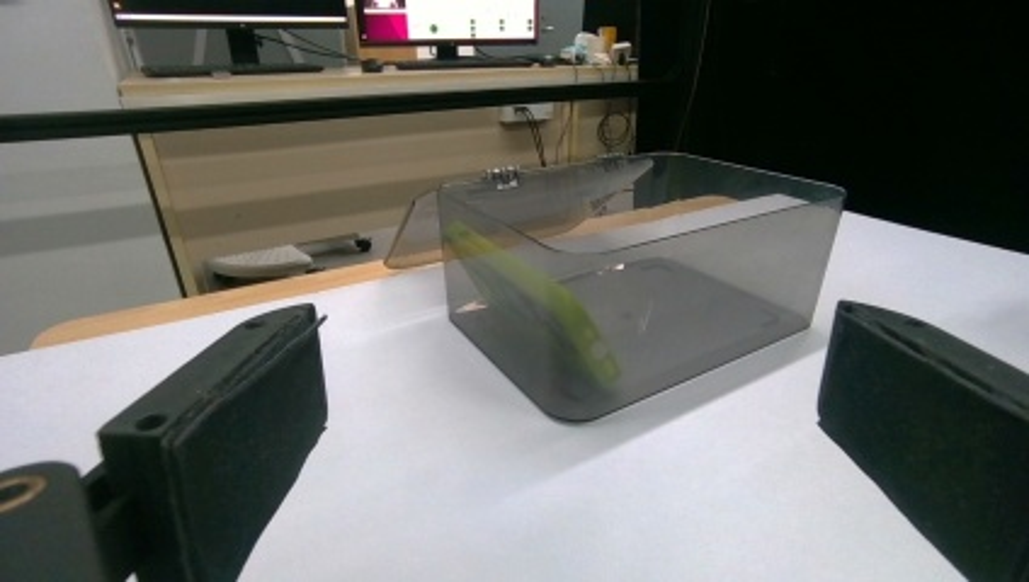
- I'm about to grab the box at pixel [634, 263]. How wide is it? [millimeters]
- ~254 millimetres
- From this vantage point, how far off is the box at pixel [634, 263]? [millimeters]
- ~249 millimetres
